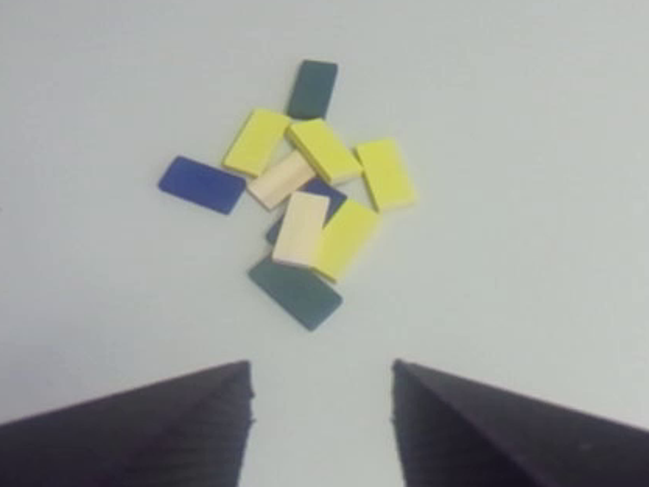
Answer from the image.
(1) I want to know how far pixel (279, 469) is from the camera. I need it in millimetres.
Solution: Approx. 294 millimetres.
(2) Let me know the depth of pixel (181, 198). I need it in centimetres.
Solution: Approx. 36.4 centimetres.
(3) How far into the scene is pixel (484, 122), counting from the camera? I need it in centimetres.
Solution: Approx. 38.7 centimetres.
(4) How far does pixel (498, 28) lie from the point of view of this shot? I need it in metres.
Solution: Approx. 0.425 metres.
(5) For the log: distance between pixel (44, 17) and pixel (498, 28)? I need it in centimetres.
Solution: Approx. 30.4 centimetres.
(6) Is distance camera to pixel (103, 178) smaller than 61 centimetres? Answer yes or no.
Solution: Yes.
